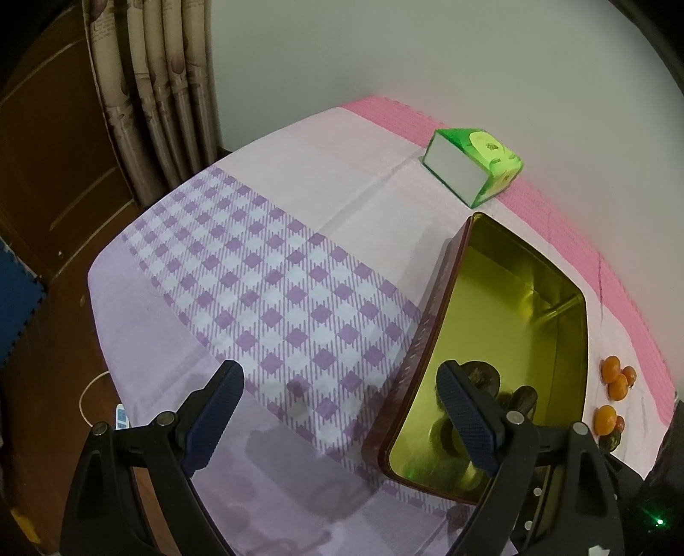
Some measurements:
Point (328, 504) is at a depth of 0.136 m.
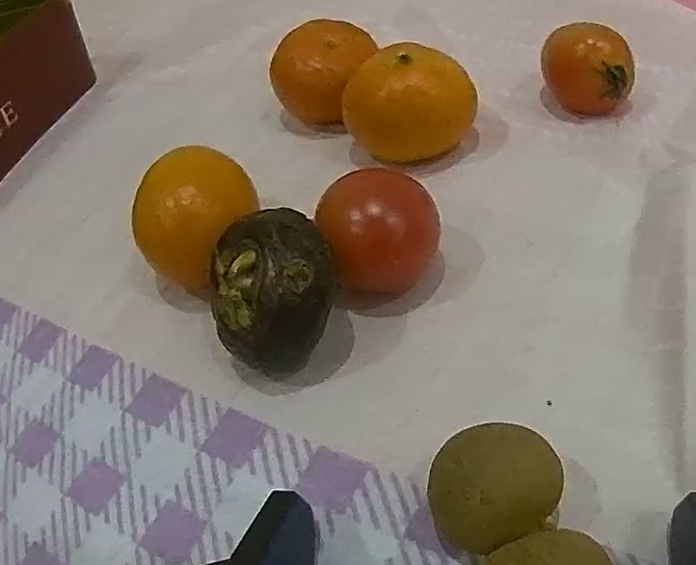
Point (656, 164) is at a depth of 0.175 m.
